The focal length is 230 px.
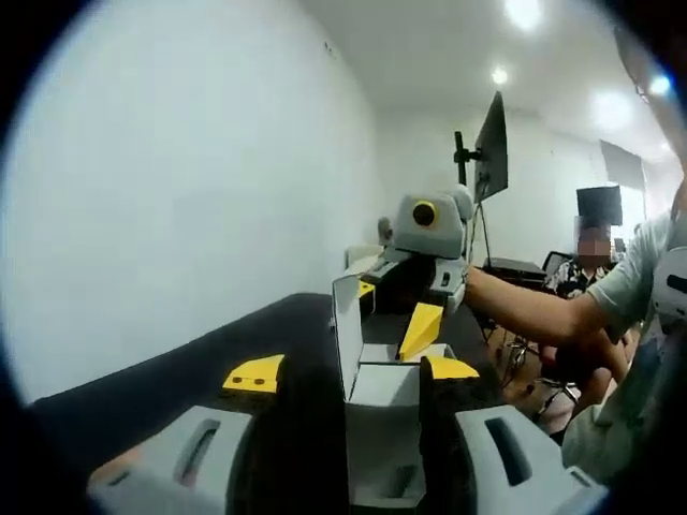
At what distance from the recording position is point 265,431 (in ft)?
0.20

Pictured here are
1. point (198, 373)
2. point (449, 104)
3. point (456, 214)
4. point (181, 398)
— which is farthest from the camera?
point (449, 104)

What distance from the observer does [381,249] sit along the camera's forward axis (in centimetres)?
154.0

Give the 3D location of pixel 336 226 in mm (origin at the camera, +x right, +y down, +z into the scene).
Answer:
(-72, -180, 1340)

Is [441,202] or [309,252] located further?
[309,252]

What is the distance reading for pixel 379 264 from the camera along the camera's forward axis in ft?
0.75

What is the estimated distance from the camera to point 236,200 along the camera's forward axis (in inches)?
24.24

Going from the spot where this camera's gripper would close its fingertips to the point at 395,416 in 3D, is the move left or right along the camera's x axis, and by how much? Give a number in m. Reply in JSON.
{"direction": "right", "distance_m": 0.026}

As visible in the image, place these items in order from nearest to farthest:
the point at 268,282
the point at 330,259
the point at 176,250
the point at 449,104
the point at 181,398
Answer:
the point at 181,398 < the point at 176,250 < the point at 268,282 < the point at 330,259 < the point at 449,104

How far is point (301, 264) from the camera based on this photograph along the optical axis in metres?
0.99

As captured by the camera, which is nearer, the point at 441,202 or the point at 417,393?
the point at 417,393

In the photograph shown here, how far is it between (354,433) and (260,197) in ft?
2.48

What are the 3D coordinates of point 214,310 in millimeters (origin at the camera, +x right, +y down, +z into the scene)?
(-373, 148, 537)

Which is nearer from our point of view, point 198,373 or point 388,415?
point 388,415

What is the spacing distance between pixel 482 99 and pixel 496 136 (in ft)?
6.50

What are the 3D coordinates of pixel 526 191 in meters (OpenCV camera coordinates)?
(2.028, -0.749, 1.912)

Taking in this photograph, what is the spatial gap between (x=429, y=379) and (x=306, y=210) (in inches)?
39.38

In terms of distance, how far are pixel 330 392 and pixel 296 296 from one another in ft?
1.93

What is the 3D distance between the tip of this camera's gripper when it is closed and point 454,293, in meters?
0.11

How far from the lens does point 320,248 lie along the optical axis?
115.4 cm

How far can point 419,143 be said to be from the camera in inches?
88.66

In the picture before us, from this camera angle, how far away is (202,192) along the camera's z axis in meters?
0.49

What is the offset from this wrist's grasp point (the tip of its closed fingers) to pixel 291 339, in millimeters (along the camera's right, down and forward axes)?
(-136, 149, 388)

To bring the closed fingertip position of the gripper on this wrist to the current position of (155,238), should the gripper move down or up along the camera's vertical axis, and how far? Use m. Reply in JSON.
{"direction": "up", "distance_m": 0.092}

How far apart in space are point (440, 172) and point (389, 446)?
101.61 inches

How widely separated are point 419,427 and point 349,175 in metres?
1.57

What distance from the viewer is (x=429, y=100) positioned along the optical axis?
197.8 centimetres
